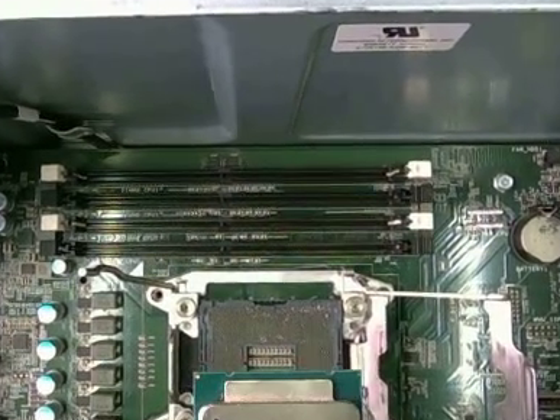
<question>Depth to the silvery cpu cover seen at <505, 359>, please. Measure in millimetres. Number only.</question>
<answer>190</answer>
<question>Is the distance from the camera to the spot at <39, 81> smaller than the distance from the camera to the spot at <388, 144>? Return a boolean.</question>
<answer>True</answer>
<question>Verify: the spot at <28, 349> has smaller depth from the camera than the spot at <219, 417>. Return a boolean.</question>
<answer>False</answer>
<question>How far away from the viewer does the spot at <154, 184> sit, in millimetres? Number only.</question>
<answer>242</answer>
